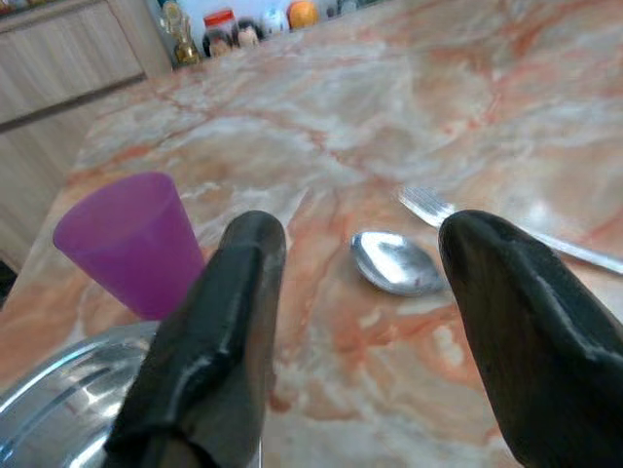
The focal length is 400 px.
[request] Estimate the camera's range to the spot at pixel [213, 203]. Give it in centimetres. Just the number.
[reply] 36.4
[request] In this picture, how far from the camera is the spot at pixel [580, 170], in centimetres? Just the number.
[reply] 27.0
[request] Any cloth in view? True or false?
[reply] False
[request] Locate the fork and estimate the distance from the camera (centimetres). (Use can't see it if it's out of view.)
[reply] [428, 205], 28.1 cm
